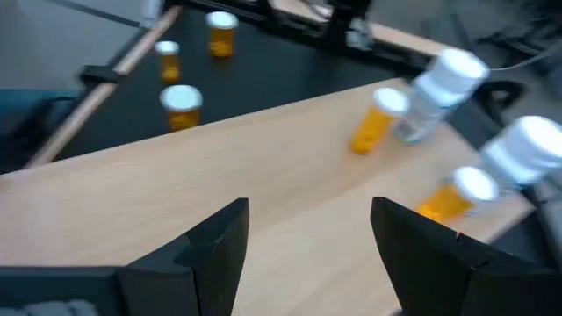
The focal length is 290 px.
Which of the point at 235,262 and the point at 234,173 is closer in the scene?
the point at 235,262

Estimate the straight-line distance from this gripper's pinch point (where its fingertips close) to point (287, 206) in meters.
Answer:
0.109

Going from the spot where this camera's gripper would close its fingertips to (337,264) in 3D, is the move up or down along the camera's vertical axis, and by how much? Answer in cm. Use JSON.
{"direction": "down", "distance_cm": 5.5}

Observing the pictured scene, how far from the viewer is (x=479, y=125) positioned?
0.577 meters

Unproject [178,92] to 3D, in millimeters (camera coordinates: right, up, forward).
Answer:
(-137, 87, 373)

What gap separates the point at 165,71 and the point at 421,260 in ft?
1.587

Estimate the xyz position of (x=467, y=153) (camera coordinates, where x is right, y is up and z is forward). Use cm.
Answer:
(19.5, 0.6, 29.5)

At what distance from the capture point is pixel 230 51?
1.776ft

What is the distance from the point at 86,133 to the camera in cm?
38.4

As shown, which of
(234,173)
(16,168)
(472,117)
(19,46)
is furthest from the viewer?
(19,46)

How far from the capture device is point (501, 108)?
1.979 ft

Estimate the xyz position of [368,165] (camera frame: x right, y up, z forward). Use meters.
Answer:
(0.078, -0.006, 0.258)

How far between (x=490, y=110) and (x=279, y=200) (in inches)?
24.19

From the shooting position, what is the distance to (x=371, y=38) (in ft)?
2.052

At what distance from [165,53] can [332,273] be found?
40.1 centimetres

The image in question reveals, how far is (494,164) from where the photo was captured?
21.0cm

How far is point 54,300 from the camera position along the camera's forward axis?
3.6 cm

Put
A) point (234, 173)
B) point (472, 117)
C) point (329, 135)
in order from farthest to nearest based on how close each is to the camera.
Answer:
1. point (472, 117)
2. point (329, 135)
3. point (234, 173)

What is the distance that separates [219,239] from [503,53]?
3.615 metres

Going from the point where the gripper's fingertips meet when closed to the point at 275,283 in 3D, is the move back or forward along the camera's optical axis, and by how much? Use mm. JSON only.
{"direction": "forward", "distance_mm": 72}

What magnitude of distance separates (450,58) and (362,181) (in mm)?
125

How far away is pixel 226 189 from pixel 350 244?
0.101 metres

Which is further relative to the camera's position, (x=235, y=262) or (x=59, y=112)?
(x=59, y=112)

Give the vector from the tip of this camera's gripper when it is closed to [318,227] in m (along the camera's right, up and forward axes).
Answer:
(0.016, -0.033, 0.102)

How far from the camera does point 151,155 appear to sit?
0.716ft

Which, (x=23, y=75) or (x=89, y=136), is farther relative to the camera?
(x=23, y=75)

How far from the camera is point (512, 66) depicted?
103.00 inches
